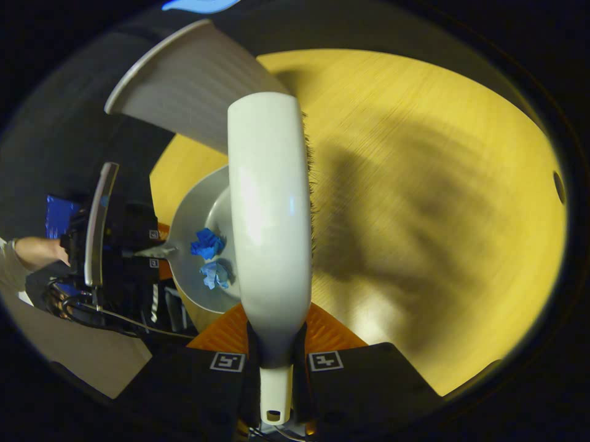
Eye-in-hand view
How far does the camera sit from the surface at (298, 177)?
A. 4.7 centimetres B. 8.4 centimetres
B.
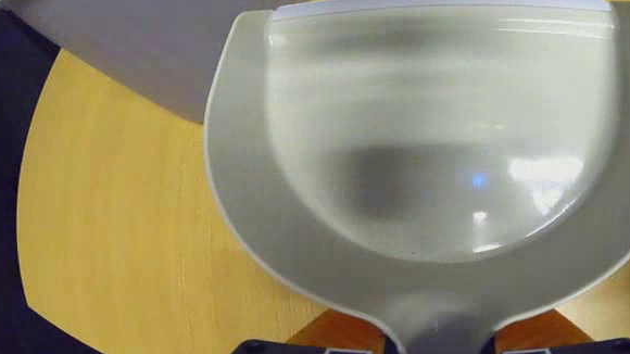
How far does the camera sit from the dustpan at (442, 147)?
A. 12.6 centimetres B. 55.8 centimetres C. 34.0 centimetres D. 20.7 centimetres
A.
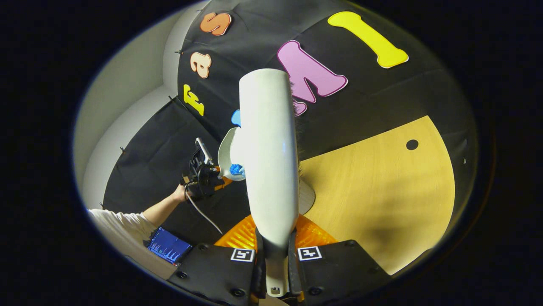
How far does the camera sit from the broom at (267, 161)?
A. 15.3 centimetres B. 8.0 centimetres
B.
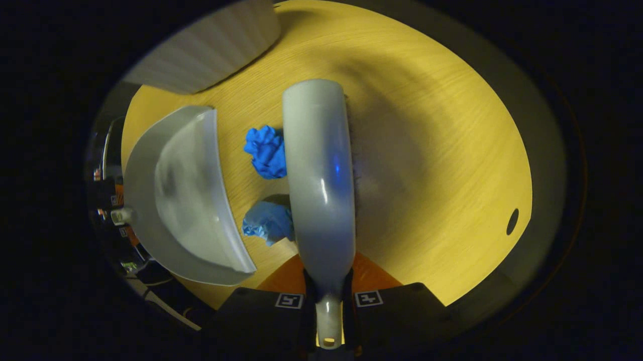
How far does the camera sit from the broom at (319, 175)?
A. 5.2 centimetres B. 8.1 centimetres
B.
